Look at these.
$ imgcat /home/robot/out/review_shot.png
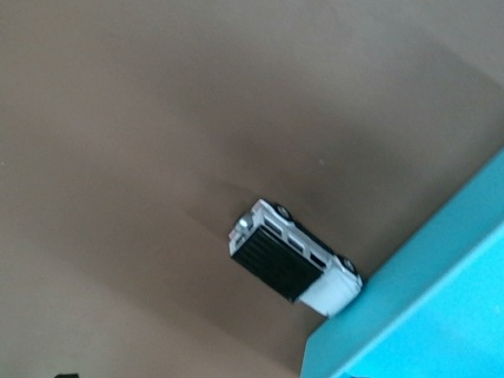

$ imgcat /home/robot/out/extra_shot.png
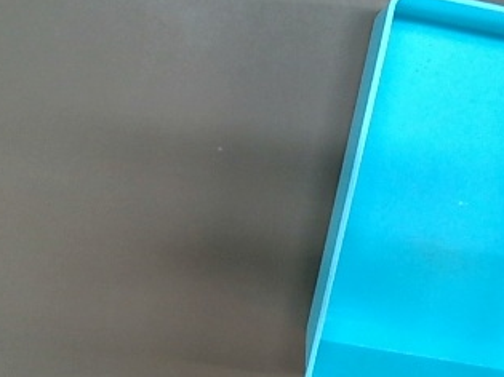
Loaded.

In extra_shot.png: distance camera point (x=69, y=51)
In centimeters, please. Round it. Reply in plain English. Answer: It's roughly 52cm from the lens.
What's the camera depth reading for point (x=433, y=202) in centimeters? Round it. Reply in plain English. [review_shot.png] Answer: Depth: 40cm.
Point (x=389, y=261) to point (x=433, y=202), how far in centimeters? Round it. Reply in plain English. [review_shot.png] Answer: About 7cm apart.
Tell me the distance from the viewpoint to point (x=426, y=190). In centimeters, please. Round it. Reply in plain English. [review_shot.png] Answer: Somewhere near 40cm.
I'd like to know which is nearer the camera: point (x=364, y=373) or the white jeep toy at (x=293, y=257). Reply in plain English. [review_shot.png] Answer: The white jeep toy at (x=293, y=257), I think.
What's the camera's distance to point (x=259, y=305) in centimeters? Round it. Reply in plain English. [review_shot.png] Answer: Maybe 46cm.
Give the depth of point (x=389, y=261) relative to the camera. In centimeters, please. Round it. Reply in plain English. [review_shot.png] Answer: Somewhere near 41cm.
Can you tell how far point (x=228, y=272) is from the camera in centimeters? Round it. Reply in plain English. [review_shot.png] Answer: The camera is 45cm from point (x=228, y=272).
